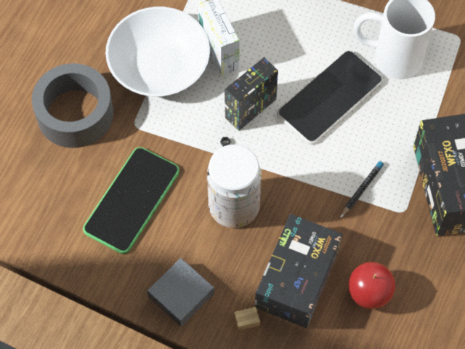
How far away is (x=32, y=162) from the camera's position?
5.384 feet

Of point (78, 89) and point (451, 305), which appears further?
point (78, 89)

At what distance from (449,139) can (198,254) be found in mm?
363

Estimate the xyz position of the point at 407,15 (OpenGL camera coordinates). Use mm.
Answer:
(245, 221, -1664)

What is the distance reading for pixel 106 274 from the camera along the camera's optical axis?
1571 millimetres

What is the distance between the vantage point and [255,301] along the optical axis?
5.007 feet

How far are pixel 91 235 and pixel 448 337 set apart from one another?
485 millimetres

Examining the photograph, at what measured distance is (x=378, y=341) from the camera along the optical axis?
1531 millimetres

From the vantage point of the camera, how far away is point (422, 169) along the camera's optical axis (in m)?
1.613

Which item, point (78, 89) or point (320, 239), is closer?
point (320, 239)

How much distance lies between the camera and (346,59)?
66.97 inches

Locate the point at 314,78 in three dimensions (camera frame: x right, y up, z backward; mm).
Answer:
(116, 136, -1689)

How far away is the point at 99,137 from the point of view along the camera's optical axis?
1.655 meters

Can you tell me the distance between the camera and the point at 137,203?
1605mm

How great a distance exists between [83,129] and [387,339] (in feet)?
1.608

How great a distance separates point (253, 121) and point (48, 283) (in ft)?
1.185

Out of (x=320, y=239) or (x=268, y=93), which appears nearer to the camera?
(x=320, y=239)
